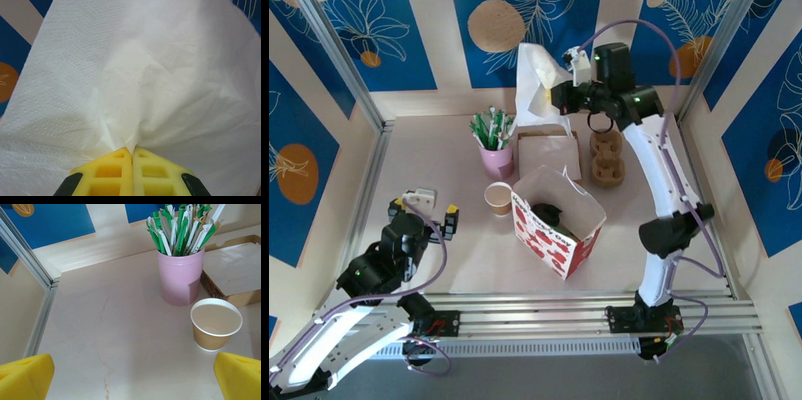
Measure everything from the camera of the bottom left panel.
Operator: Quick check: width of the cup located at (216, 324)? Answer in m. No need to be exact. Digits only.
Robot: 0.10
